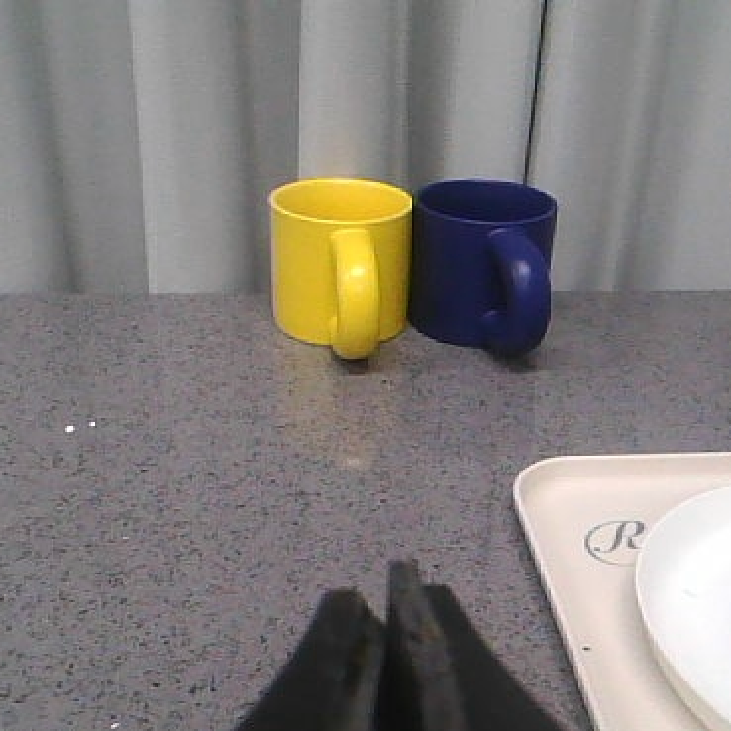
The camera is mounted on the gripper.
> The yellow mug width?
~3.3 in
